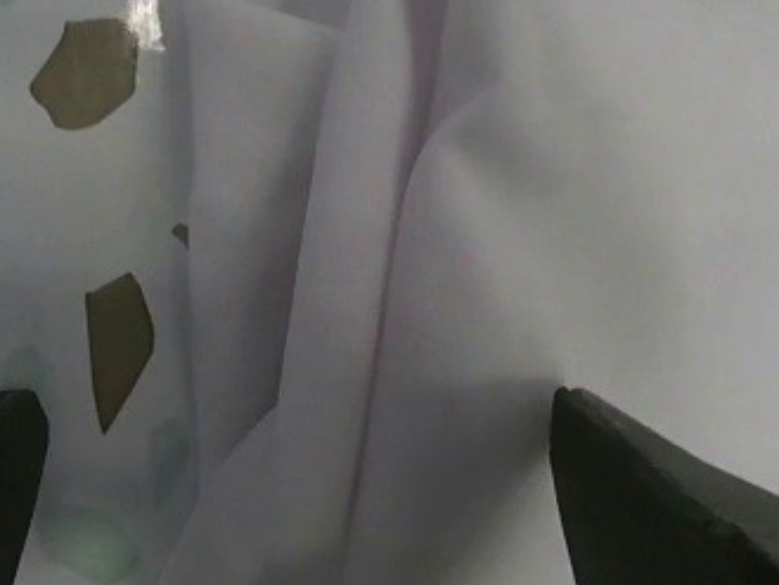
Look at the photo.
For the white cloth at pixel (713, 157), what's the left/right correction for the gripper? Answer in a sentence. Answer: The arm's lateral step to align the jaws with the white cloth at pixel (713, 157) is 7 centimetres to the right.
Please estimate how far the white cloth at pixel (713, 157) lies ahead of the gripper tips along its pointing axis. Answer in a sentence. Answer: Along the gripper's pointing direction, the white cloth at pixel (713, 157) lies ahead of the fingertips by 3 centimetres.
